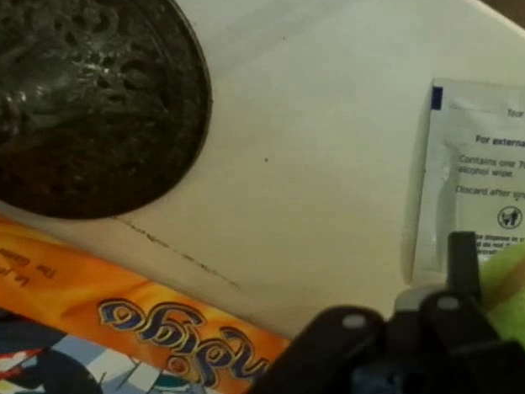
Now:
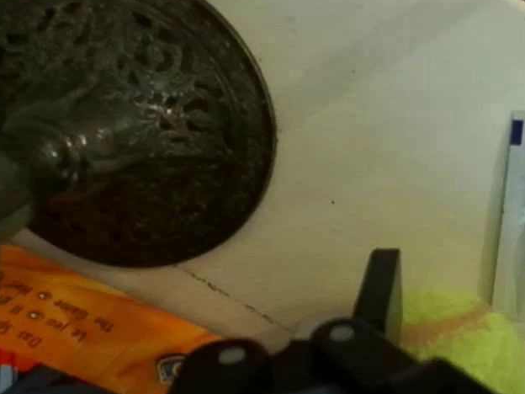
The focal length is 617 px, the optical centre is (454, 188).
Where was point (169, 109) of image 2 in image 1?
[106, 68]
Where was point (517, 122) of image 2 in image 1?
[437, 89]
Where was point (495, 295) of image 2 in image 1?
[418, 246]
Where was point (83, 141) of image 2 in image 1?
[23, 96]
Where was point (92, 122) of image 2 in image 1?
[32, 79]
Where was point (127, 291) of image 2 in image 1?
[68, 241]
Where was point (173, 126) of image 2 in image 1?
[111, 85]
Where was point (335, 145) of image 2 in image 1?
[267, 106]
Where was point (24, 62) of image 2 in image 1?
out of view
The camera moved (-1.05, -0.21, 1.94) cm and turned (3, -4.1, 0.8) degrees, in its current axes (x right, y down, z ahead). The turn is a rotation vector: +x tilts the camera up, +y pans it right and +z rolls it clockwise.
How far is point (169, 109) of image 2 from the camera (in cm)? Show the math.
In image 1: (106, 68)
Lens distortion: small
With the camera's turn undone = (106, 68) rotated by (-3, 4.1, -0.8) degrees = (163, 109)
Disparity in x = 163 − 169 = -6 px, too small to triangulate
Depth by eye ≈ 17.4 cm
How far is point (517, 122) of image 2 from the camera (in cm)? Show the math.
In image 1: (437, 89)
Lens distortion: small
With the camera's turn undone = (437, 89) rotated by (-3, 4.1, -0.8) degrees = (480, 122)
Disparity in x = 480 − 517 = -37 px
Pixels from centre = 480 − 454 = 26 px
Depth = (focal length × move right − pixels from centre × move ahead) / disparity = (617 × (-1.05) − 26 × 1.94) / (-37) = (-647.85 − 50.44) / (-37) = -698.29 / (-37) = 18.9 cm
